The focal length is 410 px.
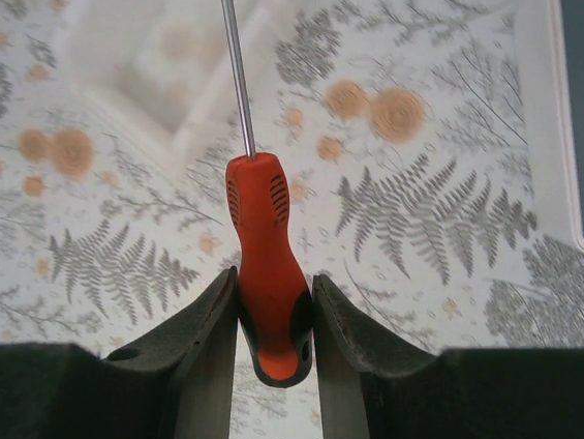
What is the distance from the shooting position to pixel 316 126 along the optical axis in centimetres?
32.9

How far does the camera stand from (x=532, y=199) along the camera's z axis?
12.17 inches

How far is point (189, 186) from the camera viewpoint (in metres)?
0.357

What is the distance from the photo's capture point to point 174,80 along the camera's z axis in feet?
1.125

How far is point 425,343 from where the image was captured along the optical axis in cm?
34.1

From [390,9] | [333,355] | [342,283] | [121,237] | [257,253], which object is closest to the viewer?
[333,355]

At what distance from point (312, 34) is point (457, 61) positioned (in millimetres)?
110

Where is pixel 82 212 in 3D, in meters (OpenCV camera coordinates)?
(-0.201, -0.006, 0.382)

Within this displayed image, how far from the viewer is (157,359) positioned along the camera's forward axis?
0.225 ft

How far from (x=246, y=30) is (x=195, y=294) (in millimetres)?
228

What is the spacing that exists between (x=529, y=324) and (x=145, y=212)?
1.112 ft

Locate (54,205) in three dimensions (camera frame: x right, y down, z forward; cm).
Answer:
(-23.1, -1.4, 38.6)

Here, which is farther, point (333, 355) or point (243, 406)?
point (243, 406)

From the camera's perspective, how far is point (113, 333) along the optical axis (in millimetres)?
397

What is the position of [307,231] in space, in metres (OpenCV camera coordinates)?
(0.013, 0.010, 0.344)

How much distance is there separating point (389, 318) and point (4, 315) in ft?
1.299

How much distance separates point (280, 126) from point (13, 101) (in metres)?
0.259

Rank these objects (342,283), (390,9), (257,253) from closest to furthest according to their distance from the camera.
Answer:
1. (257,253)
2. (390,9)
3. (342,283)

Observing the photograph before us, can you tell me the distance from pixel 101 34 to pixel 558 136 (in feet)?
1.067

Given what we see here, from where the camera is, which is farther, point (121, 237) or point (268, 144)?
point (121, 237)

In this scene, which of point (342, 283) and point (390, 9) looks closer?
point (390, 9)

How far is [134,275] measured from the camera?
15.03 inches

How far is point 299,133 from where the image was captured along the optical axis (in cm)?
33.2
